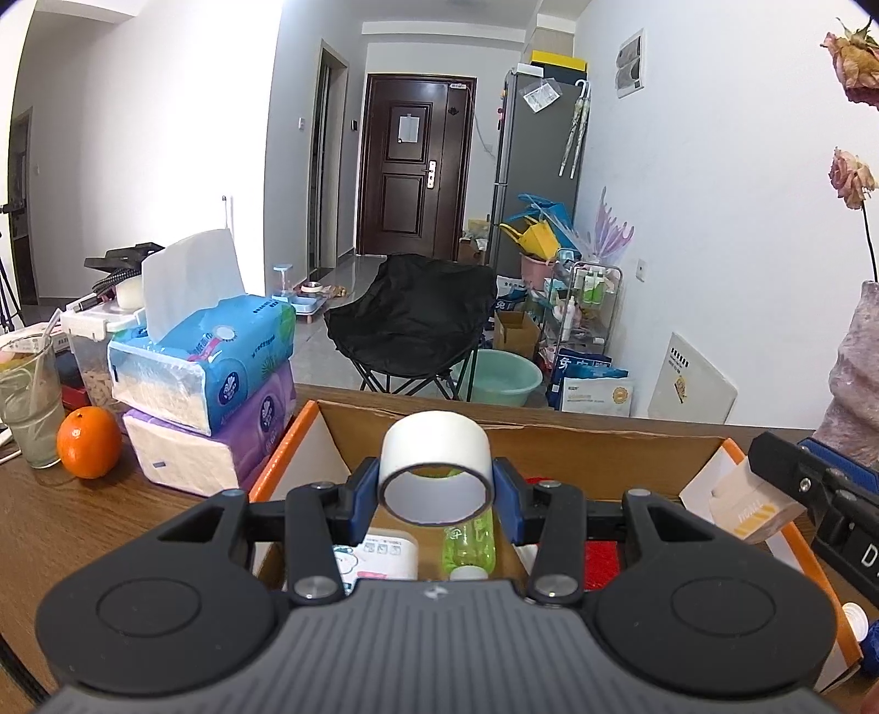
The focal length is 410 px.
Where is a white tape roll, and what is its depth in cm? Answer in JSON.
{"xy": [434, 453], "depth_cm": 13.2}
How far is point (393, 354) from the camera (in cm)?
136.1
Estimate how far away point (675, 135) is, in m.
1.187
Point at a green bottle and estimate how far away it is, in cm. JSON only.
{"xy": [470, 541], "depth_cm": 22.9}
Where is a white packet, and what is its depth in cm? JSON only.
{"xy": [379, 555], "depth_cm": 19.6}
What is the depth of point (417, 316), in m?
1.551
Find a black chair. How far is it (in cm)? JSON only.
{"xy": [410, 324], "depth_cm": 154.5}
